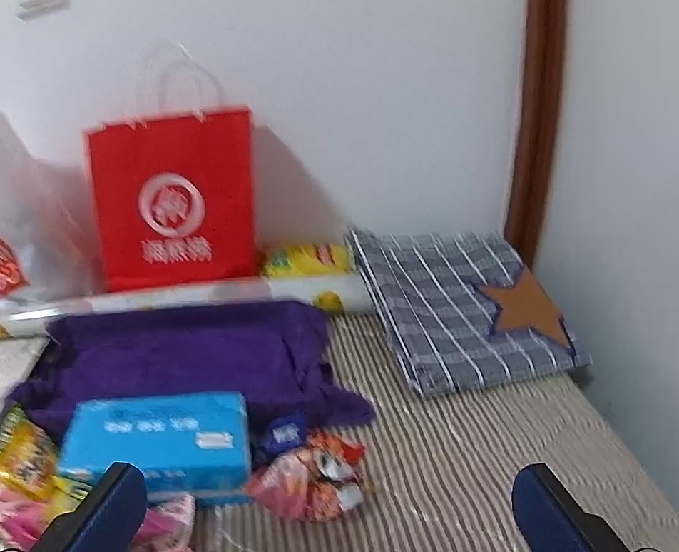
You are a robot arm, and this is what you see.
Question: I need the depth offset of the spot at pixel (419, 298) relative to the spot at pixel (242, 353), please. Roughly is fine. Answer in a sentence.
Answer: Along the optical axis, the spot at pixel (419, 298) lies beyond the spot at pixel (242, 353) by 8 cm.

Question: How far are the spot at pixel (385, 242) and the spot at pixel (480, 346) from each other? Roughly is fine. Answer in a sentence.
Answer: Measured point to point, the spot at pixel (385, 242) and the spot at pixel (480, 346) are 24 cm apart.

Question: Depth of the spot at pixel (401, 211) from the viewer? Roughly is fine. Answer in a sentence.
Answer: In this image, the depth of the spot at pixel (401, 211) is roughly 75 cm.

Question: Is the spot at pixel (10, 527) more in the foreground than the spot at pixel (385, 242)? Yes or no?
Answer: Yes

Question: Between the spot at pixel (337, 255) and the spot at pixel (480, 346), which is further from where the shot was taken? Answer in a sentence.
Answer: Comparing the spot at pixel (337, 255) and the spot at pixel (480, 346), the more distant object is the spot at pixel (337, 255).

